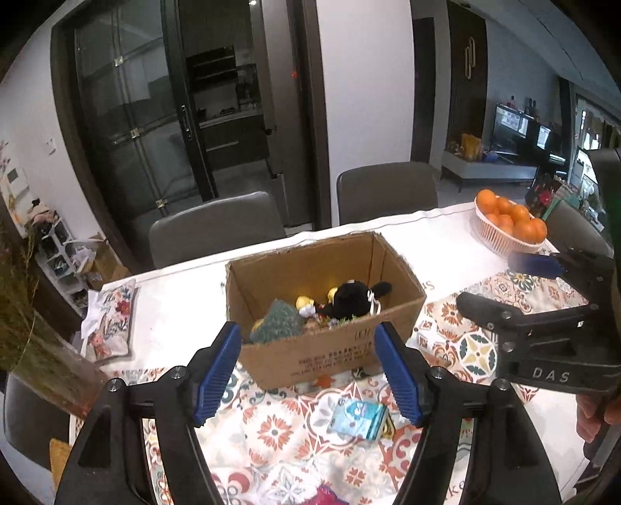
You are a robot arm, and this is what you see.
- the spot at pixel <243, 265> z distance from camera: 0.34 m
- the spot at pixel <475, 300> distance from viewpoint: 0.13 m
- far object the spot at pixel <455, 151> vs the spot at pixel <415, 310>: the spot at pixel <455, 151>
